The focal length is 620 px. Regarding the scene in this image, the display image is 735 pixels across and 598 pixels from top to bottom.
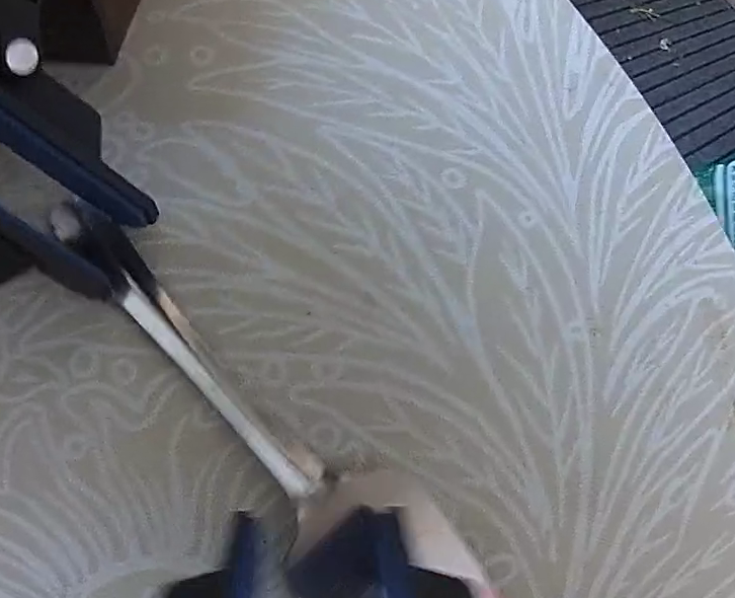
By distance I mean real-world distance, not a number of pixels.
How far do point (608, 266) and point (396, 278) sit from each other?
0.199 ft

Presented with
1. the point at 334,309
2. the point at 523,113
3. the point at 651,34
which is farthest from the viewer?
the point at 651,34

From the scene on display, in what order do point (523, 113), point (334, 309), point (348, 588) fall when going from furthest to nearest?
point (523, 113) → point (334, 309) → point (348, 588)

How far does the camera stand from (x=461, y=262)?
0.154 metres

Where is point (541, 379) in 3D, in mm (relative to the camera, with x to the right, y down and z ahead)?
(43, 19, 148)

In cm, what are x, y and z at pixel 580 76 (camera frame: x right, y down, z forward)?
(6.8, -7.1, 18.1)

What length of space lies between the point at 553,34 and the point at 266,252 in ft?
0.395

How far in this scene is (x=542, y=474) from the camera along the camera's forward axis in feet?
0.463

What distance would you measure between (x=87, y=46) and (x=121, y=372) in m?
0.091

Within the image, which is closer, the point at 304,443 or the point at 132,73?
the point at 304,443

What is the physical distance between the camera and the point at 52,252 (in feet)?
0.377

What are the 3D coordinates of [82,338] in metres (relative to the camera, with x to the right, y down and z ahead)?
(-0.066, 0.008, 0.133)

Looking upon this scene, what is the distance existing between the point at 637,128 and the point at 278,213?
116mm

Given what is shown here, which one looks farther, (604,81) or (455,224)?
(604,81)

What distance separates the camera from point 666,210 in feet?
0.560

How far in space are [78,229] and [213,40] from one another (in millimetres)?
68

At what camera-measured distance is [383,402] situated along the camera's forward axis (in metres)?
0.140

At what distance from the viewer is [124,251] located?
0.136 m

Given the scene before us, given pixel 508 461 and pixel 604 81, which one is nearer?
pixel 508 461

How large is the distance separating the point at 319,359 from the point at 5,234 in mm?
74

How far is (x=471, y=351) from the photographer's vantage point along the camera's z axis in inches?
5.80

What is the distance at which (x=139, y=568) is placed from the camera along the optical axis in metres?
0.120

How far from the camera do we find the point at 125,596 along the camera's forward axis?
0.117 meters
